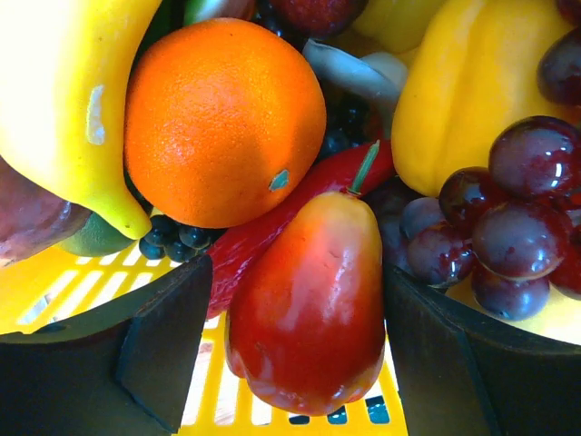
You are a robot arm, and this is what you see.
Locate the red pear-shaped fruit and estimate the distance from the camera (inches). -> <304, 309>, 4.5 inches
If I'm looking through this camera, how far away is the banana? -> ~3.5 inches
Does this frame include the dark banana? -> Nope
What's the depth of the yellow pepper near <472, 91> in this frame? -> ~4.4 inches
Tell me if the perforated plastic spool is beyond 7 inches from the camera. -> Perforated plastic spool not found
